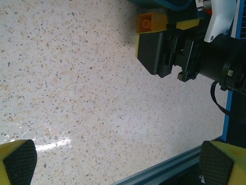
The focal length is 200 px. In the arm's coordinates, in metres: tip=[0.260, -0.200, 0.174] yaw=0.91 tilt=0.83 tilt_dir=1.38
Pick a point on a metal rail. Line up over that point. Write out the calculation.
Metal rail: pixel (156, 180)
Spot straight below the gripper: (12, 95)
Error right in the image ≈ 0.264 m
Error up in the image ≈ -0.223 m
Image right, in the arm's axes = (cos(yaw), sin(yaw)) = (cos(0.91), sin(0.91)) = (0.614, 0.790)
Image up, in the arm's axes = (-sin(yaw), cos(yaw)) = (-0.790, 0.614)
Move = error right × image right + error up × image up = 0.264 × (0.614, 0.790) + (-0.223) × (-0.790, 0.614) = (0.338, 0.072) m
Target = tip + move = (0.260, -0.200) + (0.338, 0.072) = (0.598, -0.128) m
Length of the move = √(0.338² + 0.072²) = 0.346 m
Lined up to begin with (within 0.02 m)? 0.346 ≥ 0.02, so no
